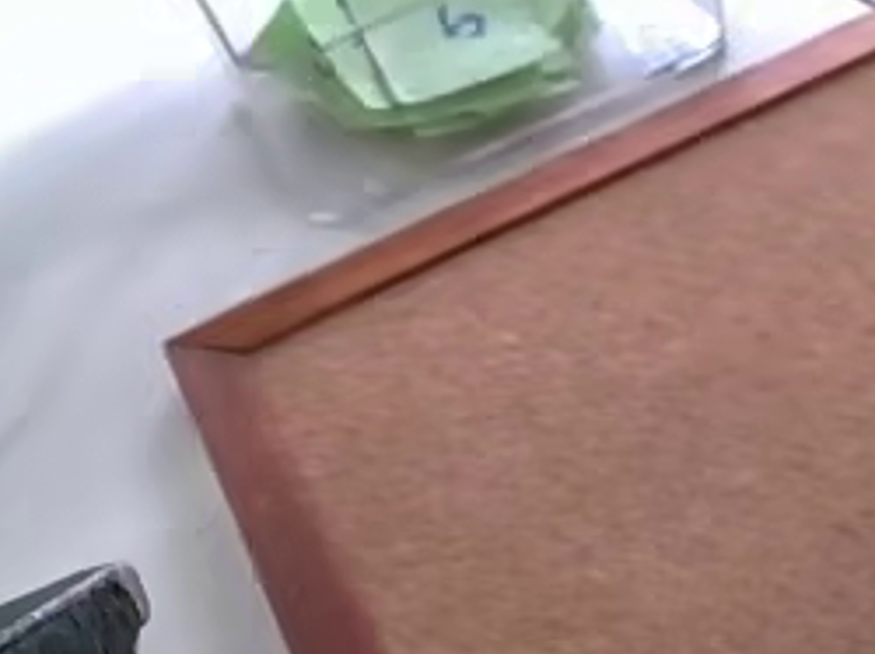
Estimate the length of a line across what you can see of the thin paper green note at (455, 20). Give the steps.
Actual size ≈ 10.4 cm
Endpoints: (252, 53), (584, 0)
Size in pixels = sqrt((584 - 252)^2 + (53 - 0)^2) = 336 px
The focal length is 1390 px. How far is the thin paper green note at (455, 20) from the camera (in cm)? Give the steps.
Distance from the camera = focal length * actual size / size in pixels = 1390 * 10.4 / 336 = 43.0 cm
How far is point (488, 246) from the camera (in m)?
0.37
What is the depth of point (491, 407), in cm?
33.1
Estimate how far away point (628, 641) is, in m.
0.28
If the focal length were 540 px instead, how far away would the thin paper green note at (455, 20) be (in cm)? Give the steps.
Distance from the camera = focal length * actual size / size in pixels = 540 * 10.4 / 336 = 16.7 cm
